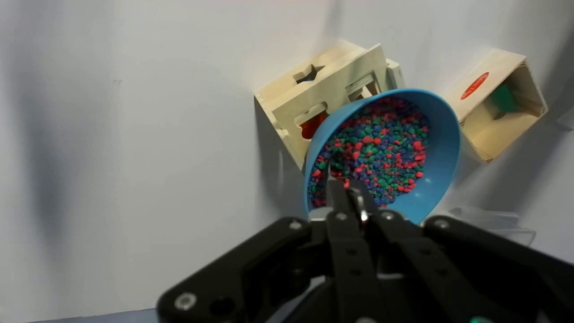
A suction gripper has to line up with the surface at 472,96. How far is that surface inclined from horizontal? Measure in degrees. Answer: 87
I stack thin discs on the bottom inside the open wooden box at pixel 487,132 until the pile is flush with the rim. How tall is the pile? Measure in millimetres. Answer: 55
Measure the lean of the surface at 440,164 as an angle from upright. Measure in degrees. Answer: 46
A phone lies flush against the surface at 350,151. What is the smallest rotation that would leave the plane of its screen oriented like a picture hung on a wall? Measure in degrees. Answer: 89
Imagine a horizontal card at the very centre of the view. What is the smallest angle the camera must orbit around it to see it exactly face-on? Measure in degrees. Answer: 34
